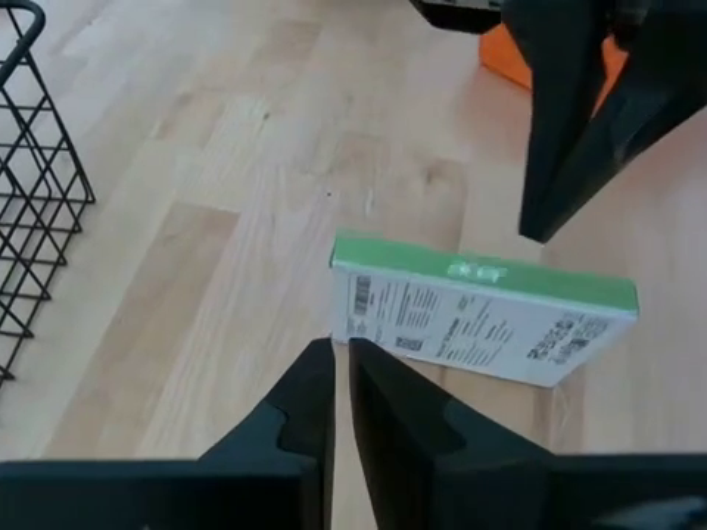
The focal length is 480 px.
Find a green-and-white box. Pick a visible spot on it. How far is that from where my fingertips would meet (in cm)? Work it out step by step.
Where the fingertips would meet: pixel (337, 354), depth: about 11.0 cm
Green-and-white box: pixel (482, 312), depth: about 19.6 cm
Forward = object depth - fingertip depth = 19.6 - 11.0 = 8.6 cm
Right of the fingertips: about 6.8 cm
Down from the fingertips: about -0.2 cm
Total distance = sqrt(forward^2 + right^2 + down^2) = sqrt(8.6^2 + 6.8^2 + (-0.2)^2) = 11.0 cm
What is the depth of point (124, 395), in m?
0.251
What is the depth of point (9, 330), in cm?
27.4
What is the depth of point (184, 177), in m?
0.326
